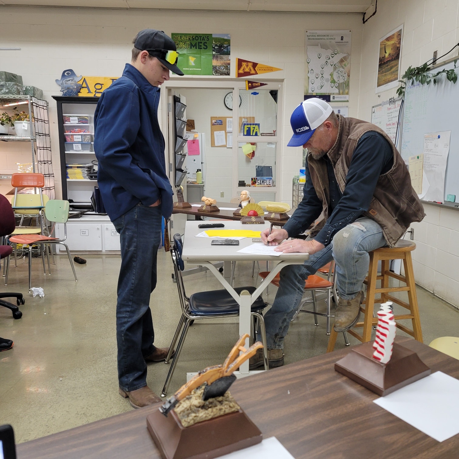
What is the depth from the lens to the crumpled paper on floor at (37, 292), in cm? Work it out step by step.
Edge pixels: (29, 292), (43, 292)
Actual size across the line of sight ≈ 13.7 cm
Size in pixels = 43 - 29 = 14 px
Focal length ≈ 380 px
Distance = focal length × actual size / size in pixels = 380 × 13.7 / 14 = 371.9 cm
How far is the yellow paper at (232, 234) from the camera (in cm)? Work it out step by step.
Edge pixels: (205, 232), (260, 233)
Actual size across the line of sight ≈ 34.1 cm
Size in pixels = √((260 - 205)² + (233 - 232)²) = 55 px
Distance = focal length × actual size / size in pixels = 380 × 34.1 / 55 = 235.6 cm
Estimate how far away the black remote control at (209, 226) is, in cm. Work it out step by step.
Edge pixels: (198, 226), (224, 225)
Actual size across the line of sight ≈ 18.2 cm
Size in pixels = √((224 - 198)² + (226 - 225)²) = 26 px
Distance = focal length × actual size / size in pixels = 380 × 18.2 / 26 = 266.0 cm
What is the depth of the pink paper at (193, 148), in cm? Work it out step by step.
Edge pixels: (193, 139), (193, 155)
Actual size across the line of sight ≈ 32.0 cm
Size in pixels = 155 - 139 = 16 px
Distance = focal length × actual size / size in pixels = 380 × 32.0 / 16 = 760.0 cm
